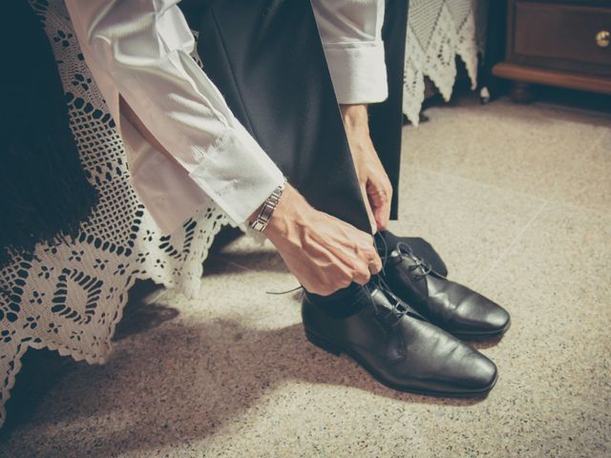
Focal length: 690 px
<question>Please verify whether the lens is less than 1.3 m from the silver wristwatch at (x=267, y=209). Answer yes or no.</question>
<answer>Yes.</answer>
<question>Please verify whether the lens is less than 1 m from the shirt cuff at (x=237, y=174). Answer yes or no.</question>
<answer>Yes.</answer>
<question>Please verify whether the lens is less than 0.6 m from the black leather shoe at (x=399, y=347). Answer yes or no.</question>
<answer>No.</answer>
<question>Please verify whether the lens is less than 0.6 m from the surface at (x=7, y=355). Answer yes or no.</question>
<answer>No.</answer>
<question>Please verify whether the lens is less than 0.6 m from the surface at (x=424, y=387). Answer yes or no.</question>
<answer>No.</answer>
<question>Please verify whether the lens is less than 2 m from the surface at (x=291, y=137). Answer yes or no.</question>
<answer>Yes.</answer>
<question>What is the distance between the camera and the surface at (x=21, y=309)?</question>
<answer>Approximately 0.883 m.</answer>
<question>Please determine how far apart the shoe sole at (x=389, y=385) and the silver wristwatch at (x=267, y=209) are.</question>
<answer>Approximately 0.300 m.</answer>
